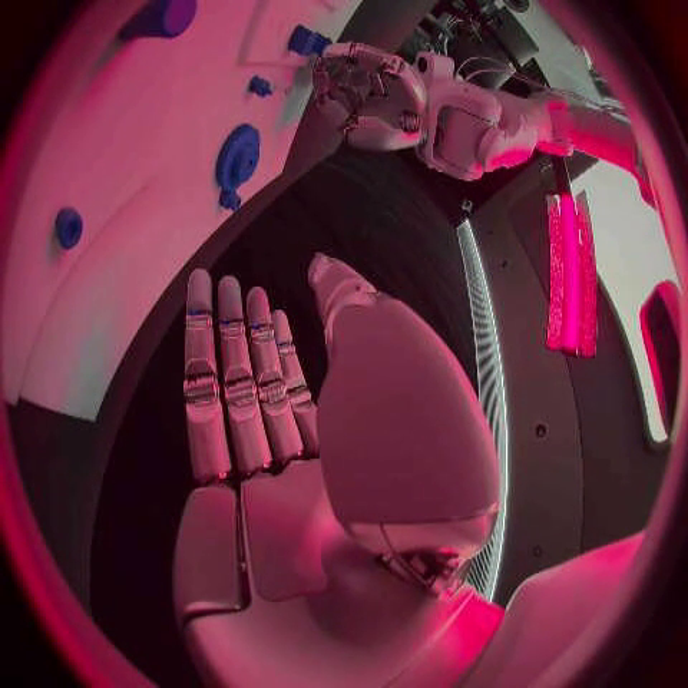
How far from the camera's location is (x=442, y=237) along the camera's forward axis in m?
1.660

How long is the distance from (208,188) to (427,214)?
2.049m

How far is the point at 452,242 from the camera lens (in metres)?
1.793

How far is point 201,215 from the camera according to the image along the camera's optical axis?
0.158 metres

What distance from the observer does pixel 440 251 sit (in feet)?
4.997

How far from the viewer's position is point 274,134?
0.189m

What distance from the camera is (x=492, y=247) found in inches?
60.82

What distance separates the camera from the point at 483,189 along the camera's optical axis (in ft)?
5.600

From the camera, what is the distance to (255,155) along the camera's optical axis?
0.158 metres

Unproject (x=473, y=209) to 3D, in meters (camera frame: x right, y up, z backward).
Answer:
(1.738, 1.377, -1.894)

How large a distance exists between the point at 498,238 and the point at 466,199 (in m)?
0.675

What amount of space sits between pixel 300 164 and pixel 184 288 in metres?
0.345

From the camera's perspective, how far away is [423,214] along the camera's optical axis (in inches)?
62.61

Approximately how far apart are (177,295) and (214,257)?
85 mm

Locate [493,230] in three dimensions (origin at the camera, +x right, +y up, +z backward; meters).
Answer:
(1.717, 1.006, -1.582)

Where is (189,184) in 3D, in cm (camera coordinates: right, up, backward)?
(-12.8, 11.0, -11.5)

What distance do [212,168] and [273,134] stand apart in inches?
4.26
